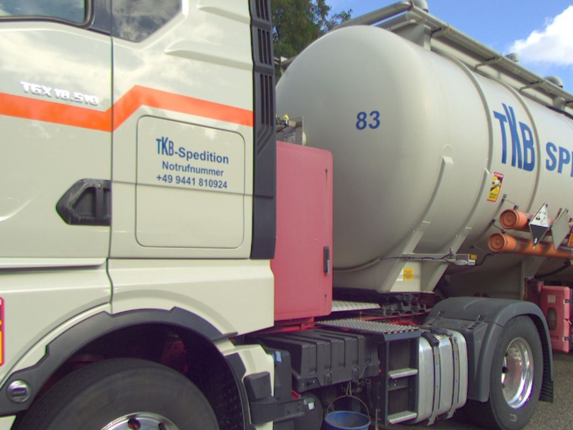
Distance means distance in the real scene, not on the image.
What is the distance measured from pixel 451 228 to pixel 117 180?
334cm

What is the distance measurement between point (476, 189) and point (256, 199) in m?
2.61

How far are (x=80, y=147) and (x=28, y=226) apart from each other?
1.25 feet

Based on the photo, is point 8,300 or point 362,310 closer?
point 8,300

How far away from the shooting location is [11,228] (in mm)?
2076

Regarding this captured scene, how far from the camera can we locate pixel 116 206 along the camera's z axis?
2.34 metres

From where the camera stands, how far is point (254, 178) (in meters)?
2.86

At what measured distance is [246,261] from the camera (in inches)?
112

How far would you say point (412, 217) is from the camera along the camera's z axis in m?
4.46

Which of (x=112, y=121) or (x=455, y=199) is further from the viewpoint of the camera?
(x=455, y=199)

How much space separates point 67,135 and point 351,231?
2.82m

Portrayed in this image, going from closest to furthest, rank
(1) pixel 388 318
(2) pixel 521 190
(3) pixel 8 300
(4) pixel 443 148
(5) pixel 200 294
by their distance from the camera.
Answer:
(3) pixel 8 300 < (5) pixel 200 294 < (4) pixel 443 148 < (1) pixel 388 318 < (2) pixel 521 190

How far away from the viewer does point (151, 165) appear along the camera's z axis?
8.15ft

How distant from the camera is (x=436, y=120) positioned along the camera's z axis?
14.1 feet

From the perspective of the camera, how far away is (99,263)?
2.31 m

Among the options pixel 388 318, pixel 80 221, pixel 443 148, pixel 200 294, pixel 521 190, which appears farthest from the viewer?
pixel 521 190

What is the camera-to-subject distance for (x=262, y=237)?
2.90 m

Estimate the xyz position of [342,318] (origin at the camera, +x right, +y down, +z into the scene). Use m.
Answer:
(0.53, 0.95, 5.17)

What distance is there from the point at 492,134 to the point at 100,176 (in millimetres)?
3607

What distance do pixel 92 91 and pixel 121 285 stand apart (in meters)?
0.79

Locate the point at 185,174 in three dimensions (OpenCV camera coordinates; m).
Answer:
(-0.48, -0.18, 2.60)

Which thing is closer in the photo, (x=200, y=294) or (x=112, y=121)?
(x=112, y=121)

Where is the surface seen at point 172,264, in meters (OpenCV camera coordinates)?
(-0.53, 0.22, 2.55)
